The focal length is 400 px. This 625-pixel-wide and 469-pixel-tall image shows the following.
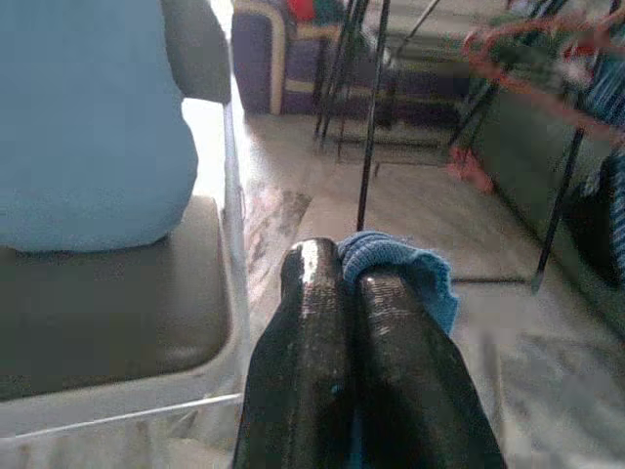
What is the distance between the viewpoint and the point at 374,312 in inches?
2.63

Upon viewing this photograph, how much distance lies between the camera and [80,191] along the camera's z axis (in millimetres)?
459

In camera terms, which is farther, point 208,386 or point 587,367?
point 587,367

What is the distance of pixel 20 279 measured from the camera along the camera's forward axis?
451 millimetres

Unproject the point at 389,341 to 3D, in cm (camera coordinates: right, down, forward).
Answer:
(1.1, 1.6, 6.1)

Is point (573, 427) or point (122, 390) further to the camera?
point (573, 427)

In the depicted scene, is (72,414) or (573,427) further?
(573,427)

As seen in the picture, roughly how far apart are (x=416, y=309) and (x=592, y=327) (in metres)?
1.23

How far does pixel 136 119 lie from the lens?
1.491 feet

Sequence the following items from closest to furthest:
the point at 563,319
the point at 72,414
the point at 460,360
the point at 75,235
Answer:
1. the point at 460,360
2. the point at 72,414
3. the point at 75,235
4. the point at 563,319

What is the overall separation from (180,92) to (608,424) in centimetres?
103.9

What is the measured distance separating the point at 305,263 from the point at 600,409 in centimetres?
106.9

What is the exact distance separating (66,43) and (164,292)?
11.17 inches

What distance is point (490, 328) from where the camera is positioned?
993 mm

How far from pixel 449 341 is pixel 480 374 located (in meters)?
0.94

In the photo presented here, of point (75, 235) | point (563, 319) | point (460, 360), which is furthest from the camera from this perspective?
point (563, 319)

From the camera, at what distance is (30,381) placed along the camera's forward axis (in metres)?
0.37

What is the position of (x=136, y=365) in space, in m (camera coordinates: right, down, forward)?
(-0.179, 0.130, 0.393)

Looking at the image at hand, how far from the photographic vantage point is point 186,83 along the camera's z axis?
509 millimetres

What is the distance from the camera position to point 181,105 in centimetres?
48.7

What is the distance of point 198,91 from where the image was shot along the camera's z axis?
0.51 m

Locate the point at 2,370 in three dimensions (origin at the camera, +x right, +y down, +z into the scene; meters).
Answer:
(-0.294, 0.127, 0.371)

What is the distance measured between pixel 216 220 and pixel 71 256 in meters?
0.19
